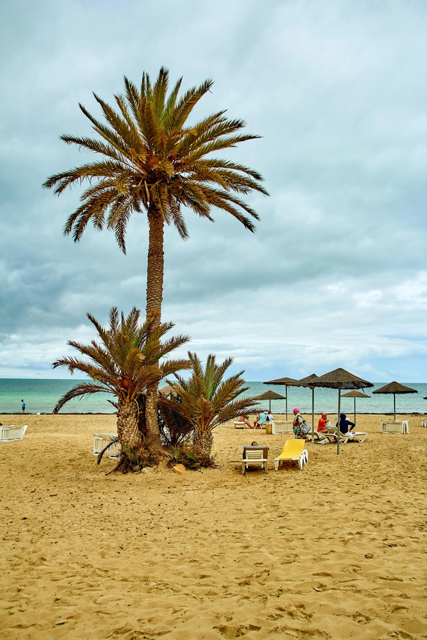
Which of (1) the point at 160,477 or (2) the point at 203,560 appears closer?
(2) the point at 203,560

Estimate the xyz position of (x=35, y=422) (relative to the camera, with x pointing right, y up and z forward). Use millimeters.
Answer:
(-12081, -6965, 25641)

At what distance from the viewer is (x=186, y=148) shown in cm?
1023

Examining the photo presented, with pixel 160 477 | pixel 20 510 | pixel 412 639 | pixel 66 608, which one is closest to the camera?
pixel 412 639

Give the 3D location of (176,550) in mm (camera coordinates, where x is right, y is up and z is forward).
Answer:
(-470, -2941, 4820)

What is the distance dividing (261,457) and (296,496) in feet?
7.65

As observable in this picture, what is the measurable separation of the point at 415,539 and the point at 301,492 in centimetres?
287

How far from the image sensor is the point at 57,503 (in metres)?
7.00

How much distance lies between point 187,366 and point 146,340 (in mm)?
1357

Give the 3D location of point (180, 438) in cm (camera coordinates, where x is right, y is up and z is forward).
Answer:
(-98, -347, 1111)

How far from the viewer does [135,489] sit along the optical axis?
800 cm

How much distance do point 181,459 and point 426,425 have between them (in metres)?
16.6

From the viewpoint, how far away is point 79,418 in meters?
30.8

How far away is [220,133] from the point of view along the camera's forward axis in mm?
10344

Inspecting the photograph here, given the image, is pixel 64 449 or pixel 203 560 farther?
pixel 64 449

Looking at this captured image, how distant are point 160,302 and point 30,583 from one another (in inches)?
297

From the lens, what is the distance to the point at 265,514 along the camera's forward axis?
6.07 meters

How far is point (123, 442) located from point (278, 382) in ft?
36.7

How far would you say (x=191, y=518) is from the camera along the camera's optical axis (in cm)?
612

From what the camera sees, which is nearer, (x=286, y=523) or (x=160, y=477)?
(x=286, y=523)

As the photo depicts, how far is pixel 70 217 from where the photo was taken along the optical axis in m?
11.2

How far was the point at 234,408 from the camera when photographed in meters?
9.89

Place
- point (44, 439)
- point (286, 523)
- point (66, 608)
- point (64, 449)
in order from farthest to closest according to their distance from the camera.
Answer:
point (44, 439) → point (64, 449) → point (286, 523) → point (66, 608)
